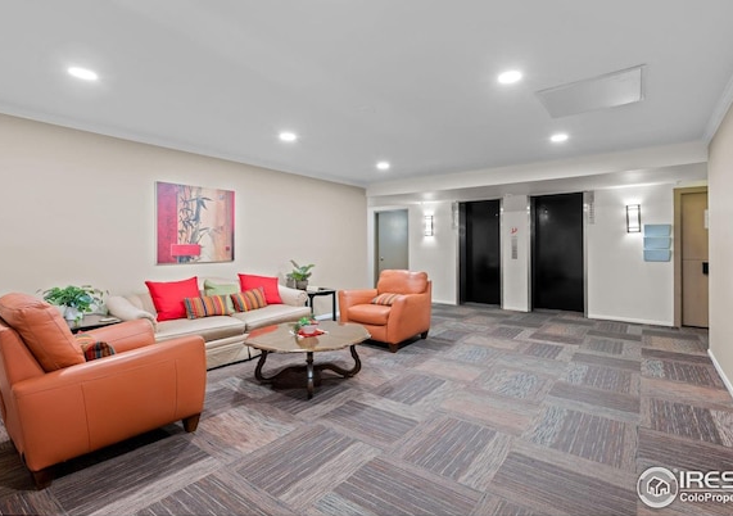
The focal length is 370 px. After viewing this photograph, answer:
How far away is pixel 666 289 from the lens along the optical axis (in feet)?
18.3

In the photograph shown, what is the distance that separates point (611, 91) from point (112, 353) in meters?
4.16

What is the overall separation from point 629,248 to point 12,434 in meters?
7.42

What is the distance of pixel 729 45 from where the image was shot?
226 cm

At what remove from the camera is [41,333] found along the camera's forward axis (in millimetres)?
2103

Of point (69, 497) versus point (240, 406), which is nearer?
point (69, 497)

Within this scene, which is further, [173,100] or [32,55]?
[173,100]

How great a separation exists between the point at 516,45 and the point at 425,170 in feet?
12.6

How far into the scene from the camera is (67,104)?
3.44m

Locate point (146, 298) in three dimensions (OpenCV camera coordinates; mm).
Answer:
(-2452, 455, 4322)

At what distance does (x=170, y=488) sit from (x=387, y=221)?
7576 millimetres

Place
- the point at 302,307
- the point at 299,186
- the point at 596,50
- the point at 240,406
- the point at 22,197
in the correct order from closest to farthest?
the point at 596,50, the point at 240,406, the point at 22,197, the point at 302,307, the point at 299,186

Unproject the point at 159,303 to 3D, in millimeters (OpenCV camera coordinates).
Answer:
(-2287, 508, 4275)

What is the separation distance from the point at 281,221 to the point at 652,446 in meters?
5.23

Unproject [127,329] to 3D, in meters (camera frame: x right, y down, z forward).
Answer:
(-1.82, 0.55, 2.95)

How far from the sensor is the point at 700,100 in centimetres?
314

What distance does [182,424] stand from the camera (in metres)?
2.74

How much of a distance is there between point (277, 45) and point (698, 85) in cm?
324

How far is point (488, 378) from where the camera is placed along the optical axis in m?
3.56

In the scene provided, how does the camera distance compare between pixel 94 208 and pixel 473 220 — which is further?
pixel 473 220

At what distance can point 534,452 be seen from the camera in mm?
2260

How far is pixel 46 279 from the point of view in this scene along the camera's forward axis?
3.75 metres

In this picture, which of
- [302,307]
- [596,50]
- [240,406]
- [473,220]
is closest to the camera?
[596,50]
